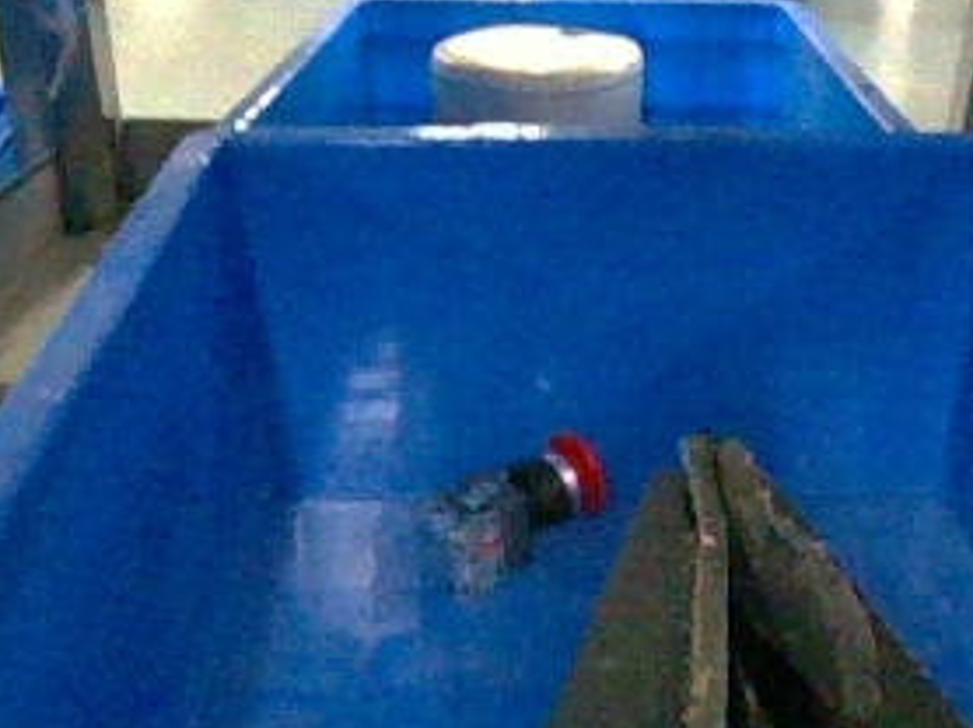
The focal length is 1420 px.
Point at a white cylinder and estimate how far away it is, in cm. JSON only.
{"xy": [505, 71], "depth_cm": 91.3}
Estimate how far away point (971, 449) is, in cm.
60.9
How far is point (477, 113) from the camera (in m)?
0.916
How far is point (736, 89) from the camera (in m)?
1.036
